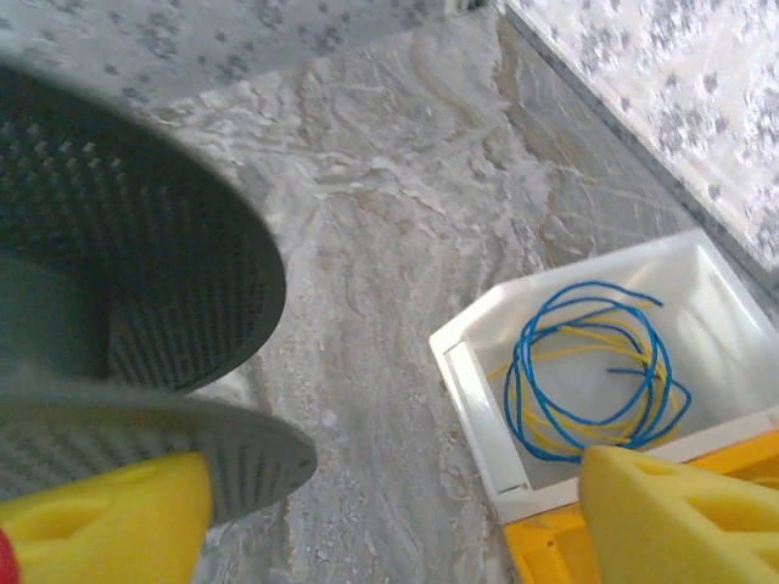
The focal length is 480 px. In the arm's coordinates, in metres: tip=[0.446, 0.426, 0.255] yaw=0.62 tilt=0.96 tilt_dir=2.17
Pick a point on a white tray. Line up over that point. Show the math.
White tray: at (469, 365)
Where the gripper would land: (386, 535)
Error right in the picture ~ 0.052 m
Error up in the picture ~ 0.092 m
Picture right, in the arm's axes = (cos(yaw), sin(yaw)) = (cos(0.62), sin(0.62)) = (0.814, 0.581)
Picture up, in the arm's axes = (-sin(yaw), cos(yaw)) = (-0.581, 0.814)
Move = error right * picture right + error up * picture up = 0.052 * (0.814, 0.581) + 0.092 * (-0.581, 0.814) = (-0.011, 0.105) m
New position = tip + move = (0.446, 0.426) + (-0.011, 0.105) = (0.435, 0.531) m
Length of the move = sqrt((-0.011)**2 + 0.105**2) = 0.106 m
Lined up before the move (within 0.02 m)? 0.106 >= 0.02, so no
